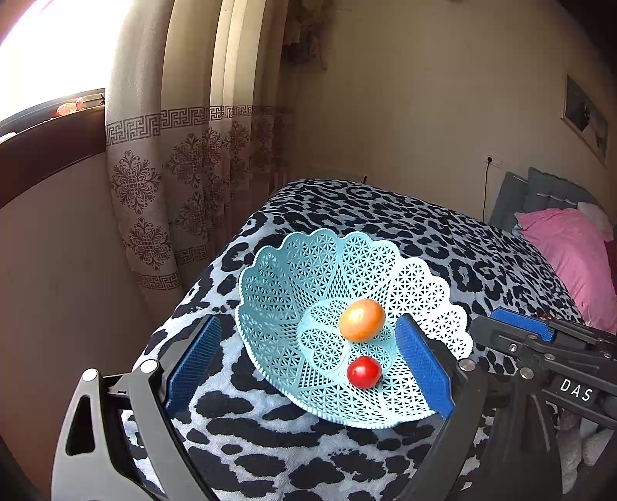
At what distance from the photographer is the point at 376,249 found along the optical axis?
0.275m

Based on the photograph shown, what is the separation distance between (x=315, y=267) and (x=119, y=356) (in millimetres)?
682

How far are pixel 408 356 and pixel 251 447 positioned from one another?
12.3 cm

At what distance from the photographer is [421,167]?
4.913ft

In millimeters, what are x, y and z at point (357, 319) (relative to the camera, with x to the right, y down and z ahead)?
(46, 60, 206)

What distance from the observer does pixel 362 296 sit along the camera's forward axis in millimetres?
267

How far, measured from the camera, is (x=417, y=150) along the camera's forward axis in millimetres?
1449

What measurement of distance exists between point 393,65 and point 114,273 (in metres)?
1.866

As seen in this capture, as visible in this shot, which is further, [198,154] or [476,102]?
[476,102]

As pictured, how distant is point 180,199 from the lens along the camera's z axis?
0.564m

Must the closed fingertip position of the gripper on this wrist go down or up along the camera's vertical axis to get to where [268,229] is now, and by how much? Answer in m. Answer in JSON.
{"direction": "up", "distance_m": 0.066}

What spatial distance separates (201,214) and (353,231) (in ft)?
1.500

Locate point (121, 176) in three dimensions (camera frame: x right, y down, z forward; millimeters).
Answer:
(-410, -169, 388)

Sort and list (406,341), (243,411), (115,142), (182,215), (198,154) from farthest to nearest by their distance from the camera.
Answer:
(182,215) → (198,154) → (115,142) → (243,411) → (406,341)

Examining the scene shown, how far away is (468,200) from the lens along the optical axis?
4.895 ft

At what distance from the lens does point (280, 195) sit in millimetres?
458

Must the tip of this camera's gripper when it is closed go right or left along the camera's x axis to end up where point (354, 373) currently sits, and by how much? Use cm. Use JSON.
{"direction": "right", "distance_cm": 4.0}

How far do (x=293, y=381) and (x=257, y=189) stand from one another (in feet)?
4.148

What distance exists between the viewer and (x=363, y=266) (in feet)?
0.908

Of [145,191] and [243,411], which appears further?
[145,191]

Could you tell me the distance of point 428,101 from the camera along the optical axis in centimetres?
124.2

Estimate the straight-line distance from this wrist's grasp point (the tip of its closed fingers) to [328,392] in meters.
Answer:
0.087

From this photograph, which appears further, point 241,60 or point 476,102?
point 476,102

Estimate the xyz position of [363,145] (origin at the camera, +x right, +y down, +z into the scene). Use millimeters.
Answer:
(403, -764, 1527)

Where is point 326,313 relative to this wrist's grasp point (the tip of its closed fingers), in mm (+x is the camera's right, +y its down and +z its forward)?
(21, 28, 113)

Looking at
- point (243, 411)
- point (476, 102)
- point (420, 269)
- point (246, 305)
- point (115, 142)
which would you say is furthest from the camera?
point (476, 102)

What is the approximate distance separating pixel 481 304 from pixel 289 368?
0.296 metres
